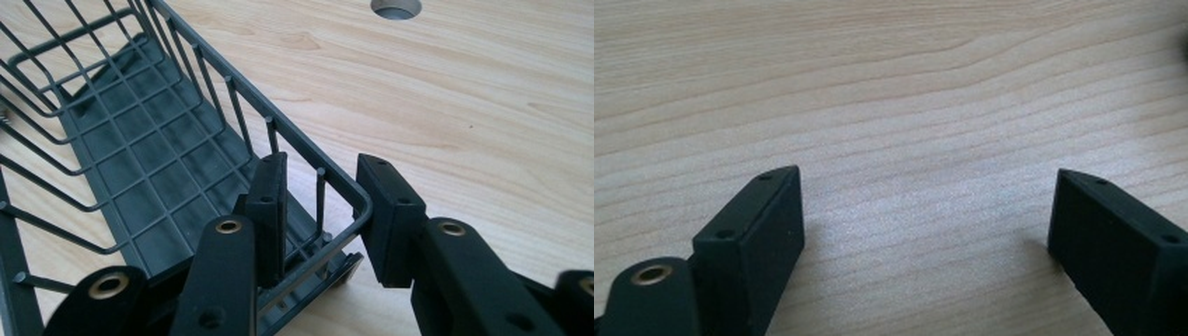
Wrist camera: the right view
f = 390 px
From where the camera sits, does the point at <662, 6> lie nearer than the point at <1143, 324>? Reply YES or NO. NO
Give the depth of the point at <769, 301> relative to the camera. 2.9 inches
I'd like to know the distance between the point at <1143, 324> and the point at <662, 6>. 7.4 inches
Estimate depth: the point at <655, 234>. 4.3 inches
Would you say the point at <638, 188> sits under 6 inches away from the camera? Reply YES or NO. YES
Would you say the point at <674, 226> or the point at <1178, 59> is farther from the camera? the point at <1178, 59>
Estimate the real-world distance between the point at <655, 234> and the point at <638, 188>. 0.7 inches
